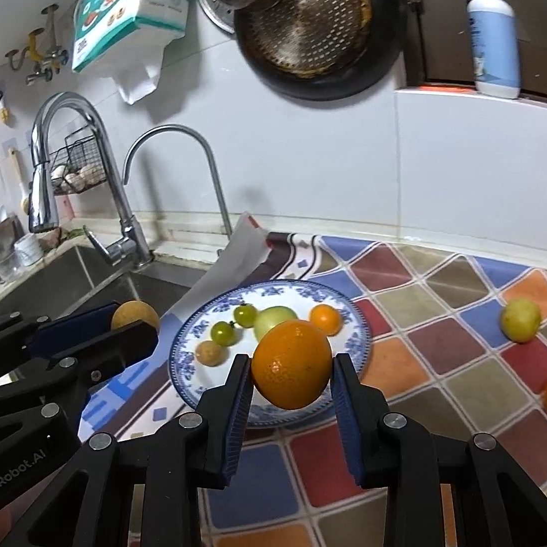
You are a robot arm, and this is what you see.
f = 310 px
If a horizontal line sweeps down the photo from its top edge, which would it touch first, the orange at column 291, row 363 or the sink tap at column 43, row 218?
the sink tap
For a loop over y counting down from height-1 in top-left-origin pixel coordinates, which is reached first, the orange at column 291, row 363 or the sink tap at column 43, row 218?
the orange
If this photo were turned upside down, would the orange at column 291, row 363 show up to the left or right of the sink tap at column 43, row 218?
left
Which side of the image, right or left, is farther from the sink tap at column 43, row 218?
right
